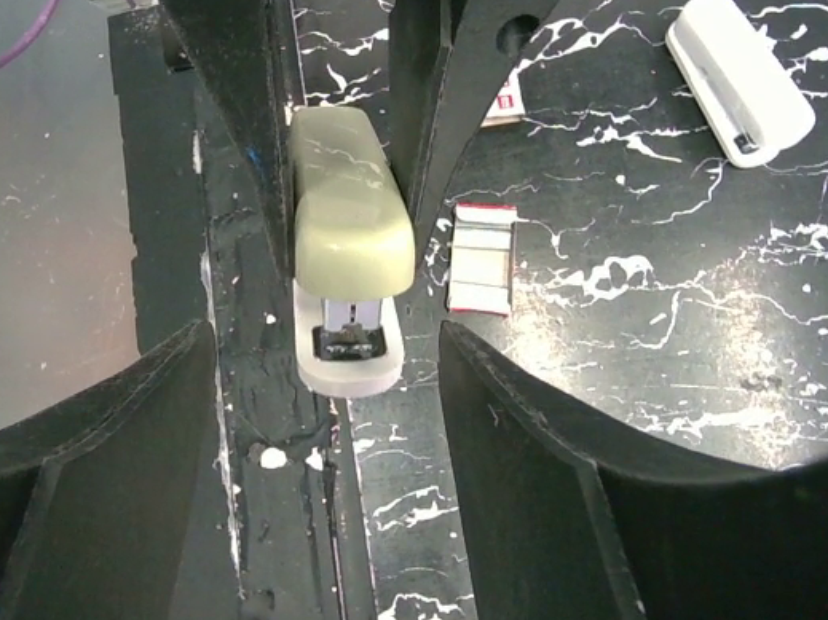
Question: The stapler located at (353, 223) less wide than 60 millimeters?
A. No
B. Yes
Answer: B. Yes

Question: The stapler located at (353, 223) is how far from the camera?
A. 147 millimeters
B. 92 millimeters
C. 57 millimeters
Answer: A. 147 millimeters

